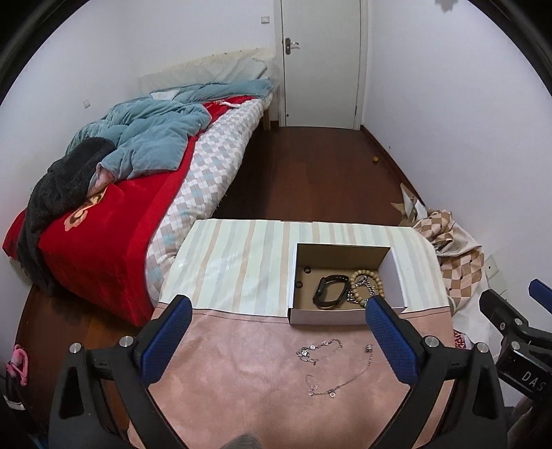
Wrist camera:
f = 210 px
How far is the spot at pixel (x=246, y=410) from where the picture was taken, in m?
Approximately 0.227 m.

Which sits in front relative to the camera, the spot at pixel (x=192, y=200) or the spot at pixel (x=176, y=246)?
It looks like the spot at pixel (x=176, y=246) is nearer.

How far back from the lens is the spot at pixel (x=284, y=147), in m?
Roughly 1.768 m from the viewpoint.

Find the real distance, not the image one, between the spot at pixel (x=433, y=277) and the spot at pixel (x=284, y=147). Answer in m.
Straight line: 1.674 m.

